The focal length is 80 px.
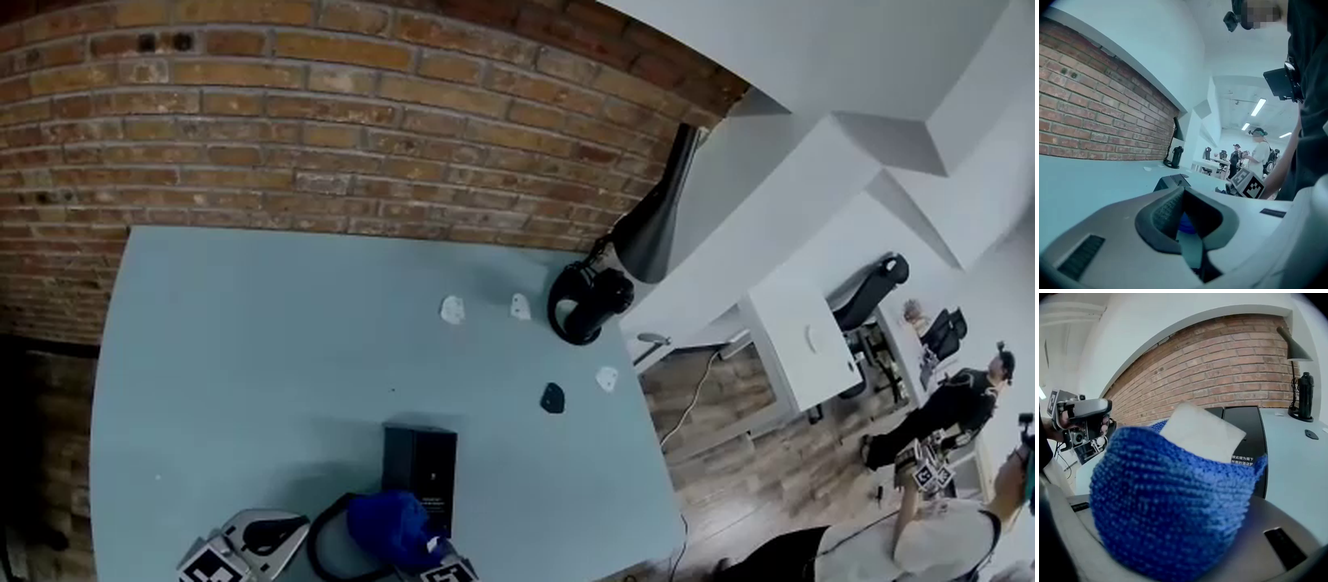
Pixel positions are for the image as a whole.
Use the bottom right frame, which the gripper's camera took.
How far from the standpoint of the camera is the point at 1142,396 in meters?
0.820

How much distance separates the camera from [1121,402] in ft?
3.341

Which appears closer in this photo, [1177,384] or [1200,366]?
[1200,366]

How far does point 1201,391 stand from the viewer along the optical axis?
592mm

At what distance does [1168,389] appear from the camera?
680 mm

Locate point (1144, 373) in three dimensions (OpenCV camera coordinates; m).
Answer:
(-0.375, -0.640, 0.681)

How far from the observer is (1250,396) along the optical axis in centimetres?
46.9

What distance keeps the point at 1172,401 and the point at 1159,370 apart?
31.0cm

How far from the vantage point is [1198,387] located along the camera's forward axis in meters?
0.584

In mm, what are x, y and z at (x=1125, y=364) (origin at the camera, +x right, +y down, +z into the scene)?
(-572, -752, 587)

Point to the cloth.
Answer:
(1170, 507)

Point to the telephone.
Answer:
[1248,436]

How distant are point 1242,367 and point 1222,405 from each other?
11.48 inches

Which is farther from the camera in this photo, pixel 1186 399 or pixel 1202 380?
pixel 1186 399

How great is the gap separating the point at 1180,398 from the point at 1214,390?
11.13 inches

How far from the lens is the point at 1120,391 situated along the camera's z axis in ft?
3.051

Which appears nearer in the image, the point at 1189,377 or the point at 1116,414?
the point at 1189,377

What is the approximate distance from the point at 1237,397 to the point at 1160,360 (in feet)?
2.249

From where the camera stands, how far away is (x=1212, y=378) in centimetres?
51.7
